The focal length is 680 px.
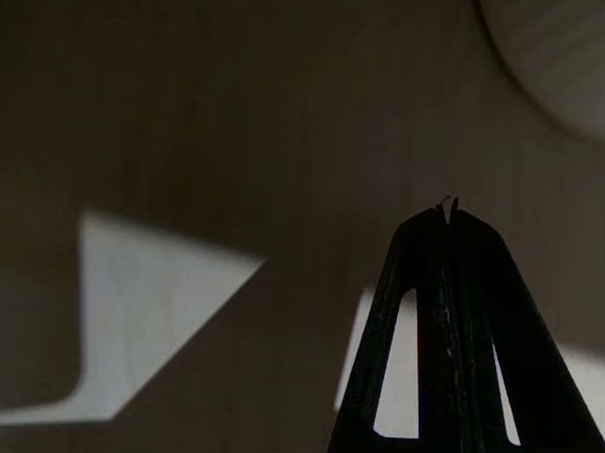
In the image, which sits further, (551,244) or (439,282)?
(551,244)

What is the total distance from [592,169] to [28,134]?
0.159 meters

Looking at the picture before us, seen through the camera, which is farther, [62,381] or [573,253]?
[573,253]

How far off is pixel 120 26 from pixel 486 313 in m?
0.109

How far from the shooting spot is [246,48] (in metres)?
0.168

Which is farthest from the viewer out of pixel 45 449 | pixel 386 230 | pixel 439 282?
pixel 386 230

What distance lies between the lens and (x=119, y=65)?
15.7cm

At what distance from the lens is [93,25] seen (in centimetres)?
15.7

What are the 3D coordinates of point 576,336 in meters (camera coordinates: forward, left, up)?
(0.188, -0.082, -0.033)

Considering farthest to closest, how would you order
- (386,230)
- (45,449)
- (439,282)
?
1. (386,230)
2. (45,449)
3. (439,282)

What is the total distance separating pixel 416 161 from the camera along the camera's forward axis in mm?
180

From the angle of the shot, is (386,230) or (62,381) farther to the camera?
(386,230)

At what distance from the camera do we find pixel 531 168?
19.4cm

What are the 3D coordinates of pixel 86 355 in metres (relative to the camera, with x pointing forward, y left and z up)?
(0.142, 0.044, -0.027)

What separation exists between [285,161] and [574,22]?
8.1 cm

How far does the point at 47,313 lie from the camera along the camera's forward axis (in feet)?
0.463

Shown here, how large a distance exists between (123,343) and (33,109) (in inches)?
2.09

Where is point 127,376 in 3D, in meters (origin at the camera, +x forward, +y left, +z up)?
(0.144, 0.036, -0.032)

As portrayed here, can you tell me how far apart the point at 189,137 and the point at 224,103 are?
0.012 metres

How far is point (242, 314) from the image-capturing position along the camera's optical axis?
0.155 metres

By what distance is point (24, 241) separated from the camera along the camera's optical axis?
0.142 metres

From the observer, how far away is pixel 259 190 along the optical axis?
16.2cm
